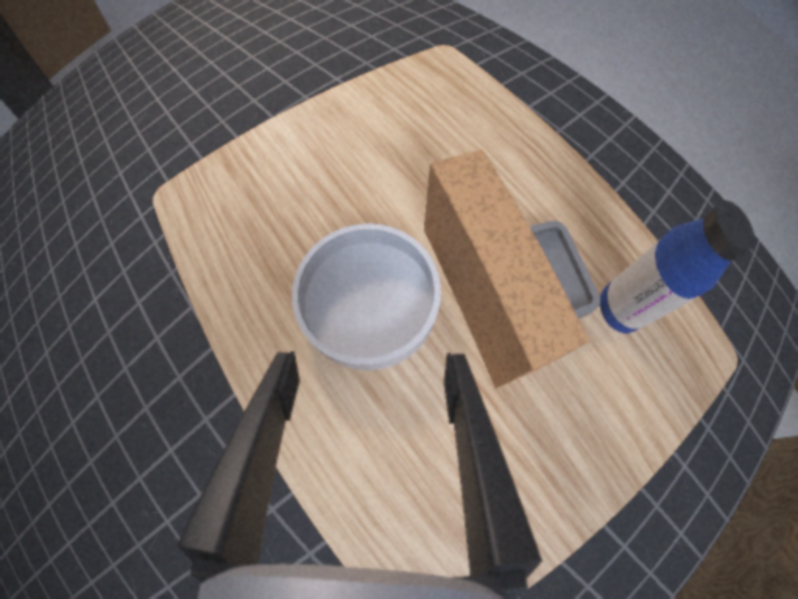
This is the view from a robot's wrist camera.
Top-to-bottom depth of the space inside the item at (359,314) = 0.021 m
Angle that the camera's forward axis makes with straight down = 19 degrees
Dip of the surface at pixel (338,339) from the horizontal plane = 0 degrees
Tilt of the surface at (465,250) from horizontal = 90 degrees
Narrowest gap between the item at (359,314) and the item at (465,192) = 0.009 m
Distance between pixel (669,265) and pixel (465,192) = 0.127 m
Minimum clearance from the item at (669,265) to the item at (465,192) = 0.067 m
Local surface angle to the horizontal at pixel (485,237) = 0 degrees
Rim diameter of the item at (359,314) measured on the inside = 0.090 m
